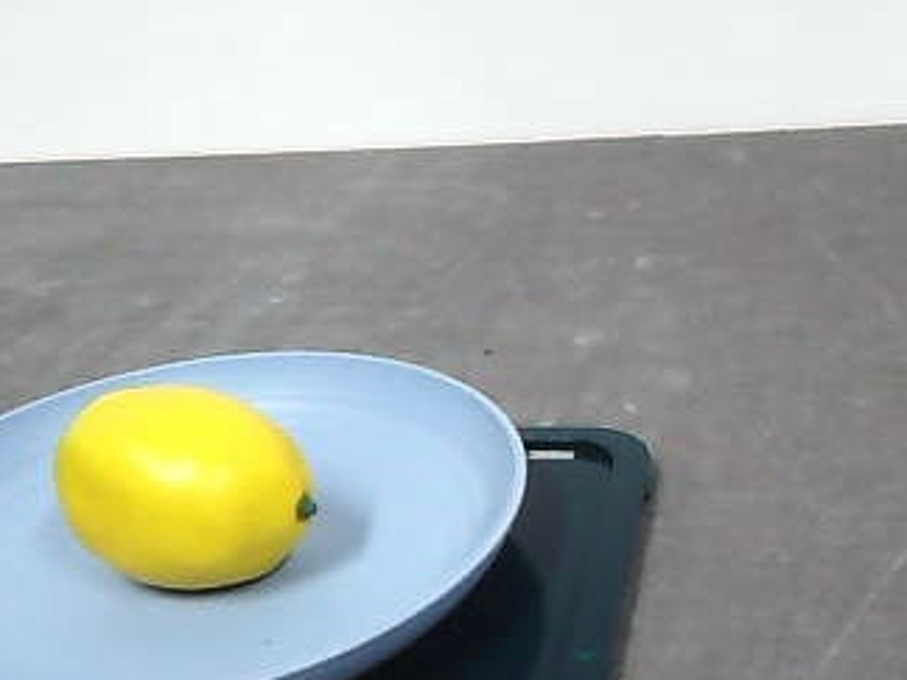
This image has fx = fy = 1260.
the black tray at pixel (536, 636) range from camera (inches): 13.4
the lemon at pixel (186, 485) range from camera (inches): 13.3
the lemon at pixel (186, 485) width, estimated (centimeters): 7.1
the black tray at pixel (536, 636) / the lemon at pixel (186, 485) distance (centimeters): 10.2
